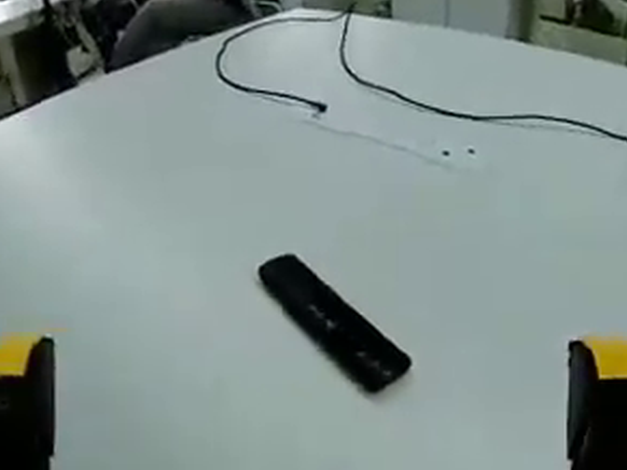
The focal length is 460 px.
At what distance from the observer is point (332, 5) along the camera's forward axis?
3.103m

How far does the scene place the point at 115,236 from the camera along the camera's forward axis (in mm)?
437

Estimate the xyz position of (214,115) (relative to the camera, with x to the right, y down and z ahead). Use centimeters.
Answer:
(-14.9, -17.5, 64.8)

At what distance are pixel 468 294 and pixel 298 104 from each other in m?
0.417

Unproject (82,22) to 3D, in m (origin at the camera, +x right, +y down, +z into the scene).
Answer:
(-1.235, -1.063, 1.976)

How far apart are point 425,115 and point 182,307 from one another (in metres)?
0.436

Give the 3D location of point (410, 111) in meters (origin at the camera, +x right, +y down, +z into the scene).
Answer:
(0.142, -0.177, 0.631)

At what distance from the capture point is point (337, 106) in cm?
65.1

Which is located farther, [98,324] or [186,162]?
[186,162]

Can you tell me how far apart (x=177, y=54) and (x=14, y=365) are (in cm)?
95.1

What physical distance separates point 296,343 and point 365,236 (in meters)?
0.137

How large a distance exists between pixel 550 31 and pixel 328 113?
3.754m

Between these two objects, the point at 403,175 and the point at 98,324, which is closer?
the point at 98,324

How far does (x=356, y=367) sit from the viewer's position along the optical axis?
0.306m

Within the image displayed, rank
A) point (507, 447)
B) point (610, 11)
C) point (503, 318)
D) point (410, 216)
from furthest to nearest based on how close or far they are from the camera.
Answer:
1. point (610, 11)
2. point (410, 216)
3. point (503, 318)
4. point (507, 447)

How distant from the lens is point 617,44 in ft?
9.679

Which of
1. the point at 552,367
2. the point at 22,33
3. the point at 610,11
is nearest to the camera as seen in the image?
the point at 552,367

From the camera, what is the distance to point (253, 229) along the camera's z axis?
1.452ft

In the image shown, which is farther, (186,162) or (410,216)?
(186,162)

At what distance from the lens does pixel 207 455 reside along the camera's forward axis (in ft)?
0.869

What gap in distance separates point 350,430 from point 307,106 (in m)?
0.495

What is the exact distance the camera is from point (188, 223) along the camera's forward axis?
1.480 feet

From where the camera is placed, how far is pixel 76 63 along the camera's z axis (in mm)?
2245
